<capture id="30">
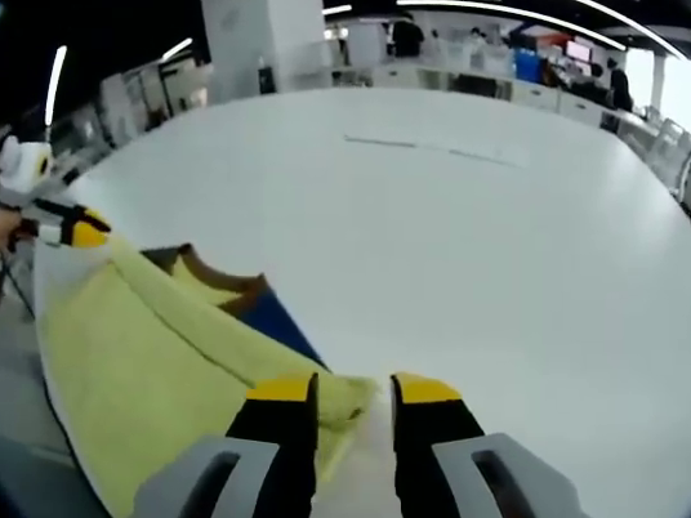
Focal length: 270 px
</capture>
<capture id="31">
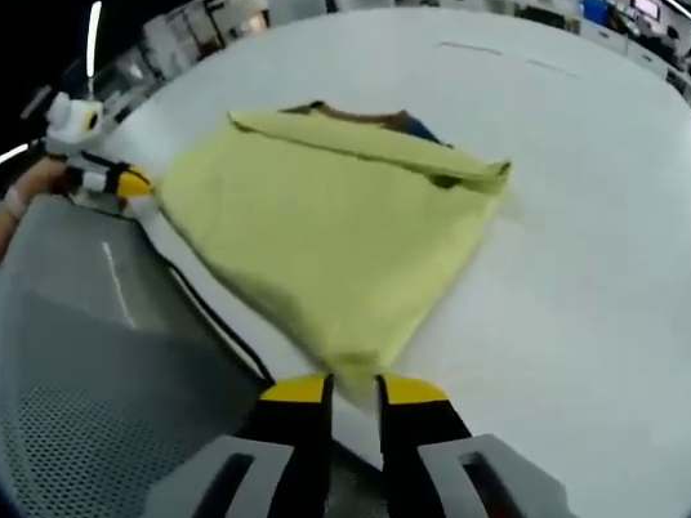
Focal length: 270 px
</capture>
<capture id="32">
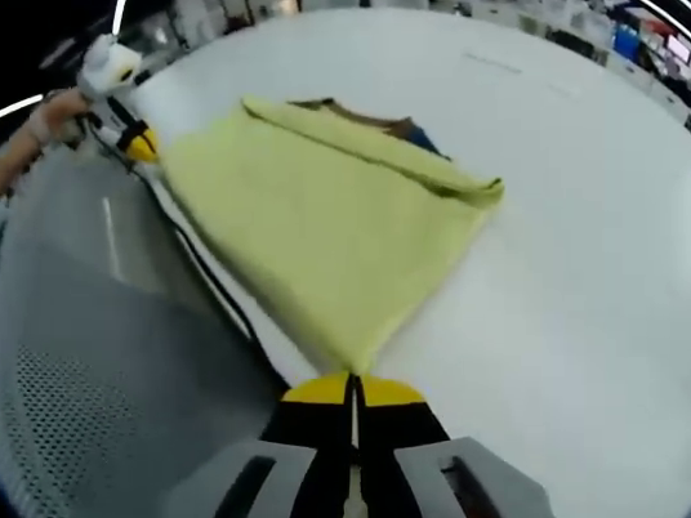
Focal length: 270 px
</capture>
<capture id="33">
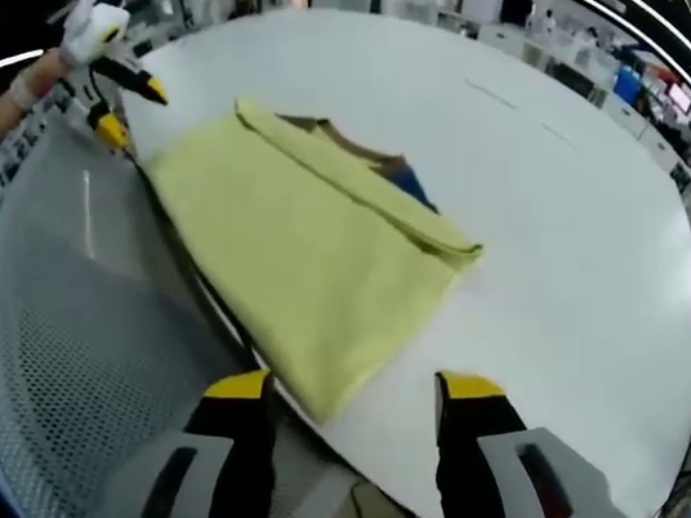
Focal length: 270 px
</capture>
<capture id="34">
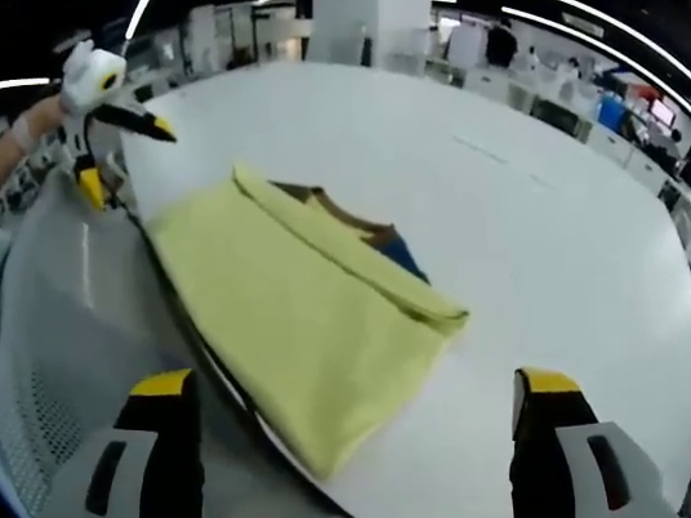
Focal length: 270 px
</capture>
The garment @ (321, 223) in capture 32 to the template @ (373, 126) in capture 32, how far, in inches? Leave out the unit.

5.3

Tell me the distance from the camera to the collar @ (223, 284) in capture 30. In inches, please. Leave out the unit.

8.7

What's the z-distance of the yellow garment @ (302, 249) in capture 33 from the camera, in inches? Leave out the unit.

8.4

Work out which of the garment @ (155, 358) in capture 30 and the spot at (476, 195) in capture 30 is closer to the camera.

garment @ (155, 358) in capture 30

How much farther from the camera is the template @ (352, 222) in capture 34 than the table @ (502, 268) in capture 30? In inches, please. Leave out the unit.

4.7

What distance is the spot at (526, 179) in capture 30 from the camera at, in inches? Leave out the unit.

11.8

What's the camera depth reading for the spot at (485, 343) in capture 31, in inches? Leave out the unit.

5.0

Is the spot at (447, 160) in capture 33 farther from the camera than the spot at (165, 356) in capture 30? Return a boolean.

true

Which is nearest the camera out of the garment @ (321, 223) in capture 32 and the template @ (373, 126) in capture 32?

garment

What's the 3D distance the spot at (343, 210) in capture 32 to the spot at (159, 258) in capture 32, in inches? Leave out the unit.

7.3

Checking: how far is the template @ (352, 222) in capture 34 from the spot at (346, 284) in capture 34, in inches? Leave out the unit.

3.6

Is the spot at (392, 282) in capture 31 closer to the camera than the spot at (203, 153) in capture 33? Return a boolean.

true

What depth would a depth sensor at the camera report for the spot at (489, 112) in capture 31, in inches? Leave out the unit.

9.0

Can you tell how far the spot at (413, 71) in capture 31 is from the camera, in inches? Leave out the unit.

12.4

